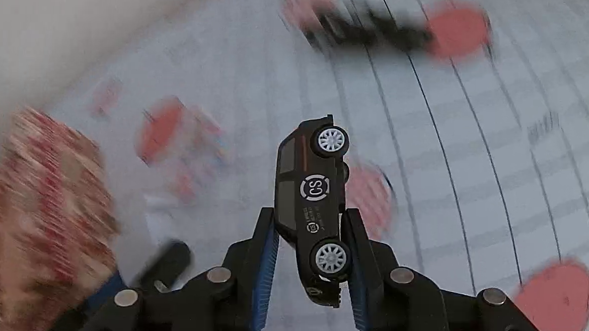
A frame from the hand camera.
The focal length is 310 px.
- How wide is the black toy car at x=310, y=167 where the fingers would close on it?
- Best guess: 0.024 metres.
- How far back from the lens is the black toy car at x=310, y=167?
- Depth: 0.111 metres.
